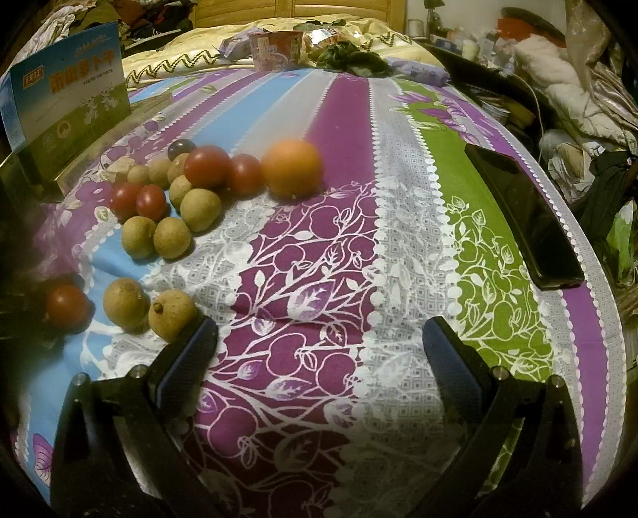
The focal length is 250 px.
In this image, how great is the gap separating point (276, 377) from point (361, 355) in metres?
0.035

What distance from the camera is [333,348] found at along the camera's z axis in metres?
0.095

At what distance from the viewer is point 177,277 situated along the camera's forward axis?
0.117 m

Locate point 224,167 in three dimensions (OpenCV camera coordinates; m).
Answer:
(-0.056, -0.053, 0.138)

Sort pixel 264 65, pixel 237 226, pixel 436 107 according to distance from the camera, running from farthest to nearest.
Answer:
pixel 264 65, pixel 436 107, pixel 237 226

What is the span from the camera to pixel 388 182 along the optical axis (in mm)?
162

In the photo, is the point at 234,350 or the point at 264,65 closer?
the point at 234,350

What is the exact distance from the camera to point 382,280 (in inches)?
4.46

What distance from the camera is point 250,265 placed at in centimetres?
11.9

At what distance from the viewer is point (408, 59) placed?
44.8cm

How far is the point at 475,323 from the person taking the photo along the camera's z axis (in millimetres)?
100

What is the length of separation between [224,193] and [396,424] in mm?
158

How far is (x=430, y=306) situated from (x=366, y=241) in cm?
4.7

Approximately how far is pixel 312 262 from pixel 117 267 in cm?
12.5

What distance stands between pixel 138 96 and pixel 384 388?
74.7cm

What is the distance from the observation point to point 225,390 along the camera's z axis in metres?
0.083

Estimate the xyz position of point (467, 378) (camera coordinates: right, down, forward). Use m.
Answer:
(0.052, 0.043, 0.063)

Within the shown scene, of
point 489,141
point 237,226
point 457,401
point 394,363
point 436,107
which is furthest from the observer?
point 436,107

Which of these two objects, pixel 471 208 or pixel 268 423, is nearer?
pixel 268 423

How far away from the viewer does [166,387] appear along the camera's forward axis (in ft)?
0.199

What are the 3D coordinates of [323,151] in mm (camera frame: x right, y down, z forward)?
(8, -84, 191)

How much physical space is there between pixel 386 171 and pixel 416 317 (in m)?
0.114
